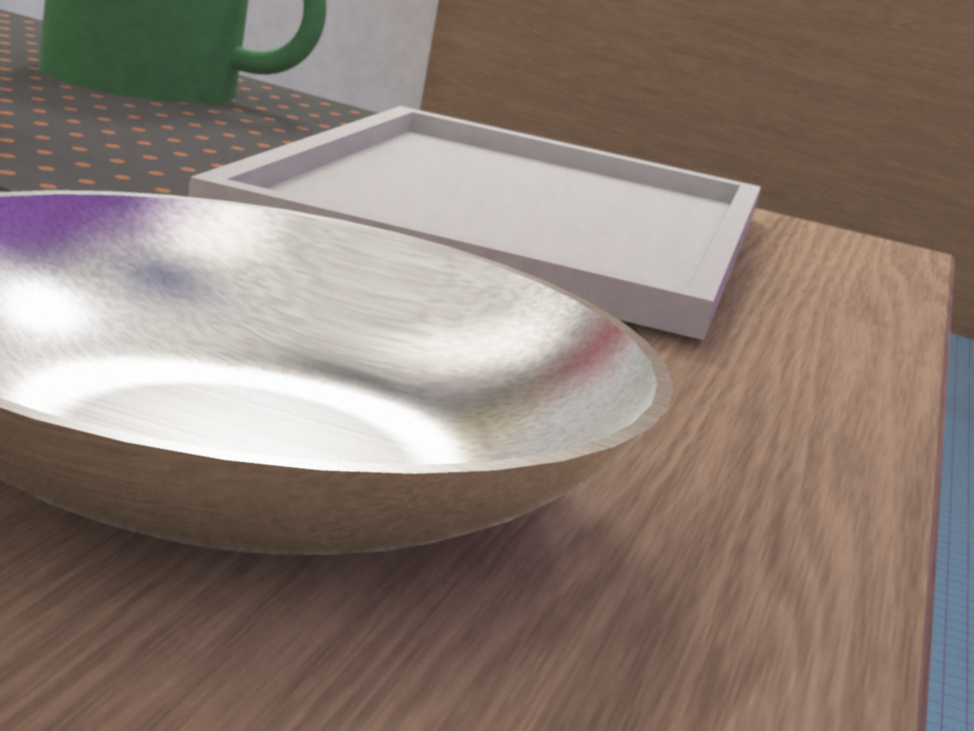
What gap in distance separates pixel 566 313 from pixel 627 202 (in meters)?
0.27

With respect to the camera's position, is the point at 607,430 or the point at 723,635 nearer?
the point at 723,635

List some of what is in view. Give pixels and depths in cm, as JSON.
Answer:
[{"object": "bowl", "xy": [295, 376], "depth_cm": 32.8}]

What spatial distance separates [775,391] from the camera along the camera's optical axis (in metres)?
0.40

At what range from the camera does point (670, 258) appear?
506 millimetres

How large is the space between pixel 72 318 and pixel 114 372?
1.5 centimetres

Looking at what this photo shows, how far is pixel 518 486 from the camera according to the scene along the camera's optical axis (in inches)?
9.01

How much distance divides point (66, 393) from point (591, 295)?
0.18 meters

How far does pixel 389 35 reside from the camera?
15.336ft

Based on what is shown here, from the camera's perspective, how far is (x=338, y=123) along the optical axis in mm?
653

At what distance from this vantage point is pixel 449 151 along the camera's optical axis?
62.2 cm

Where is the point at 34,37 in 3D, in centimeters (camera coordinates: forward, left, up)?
(72.4, 21.6, 15.7)

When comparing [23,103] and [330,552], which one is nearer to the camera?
[330,552]

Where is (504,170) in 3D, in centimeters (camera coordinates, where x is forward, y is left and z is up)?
(60.3, -0.7, 7.7)

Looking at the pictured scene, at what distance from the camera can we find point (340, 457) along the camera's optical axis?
291 mm

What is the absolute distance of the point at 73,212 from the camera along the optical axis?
32.7 cm

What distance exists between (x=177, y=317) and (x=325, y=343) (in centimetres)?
3.3

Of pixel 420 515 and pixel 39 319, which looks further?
pixel 39 319
